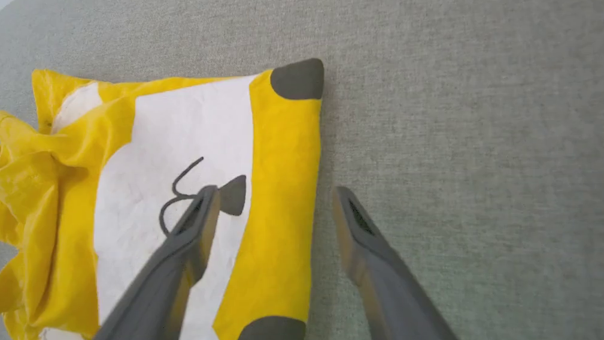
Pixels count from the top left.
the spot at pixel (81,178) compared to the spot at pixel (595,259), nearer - The spot at pixel (595,259).
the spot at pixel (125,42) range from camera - 21.4 cm.
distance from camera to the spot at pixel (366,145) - 13.5 cm.
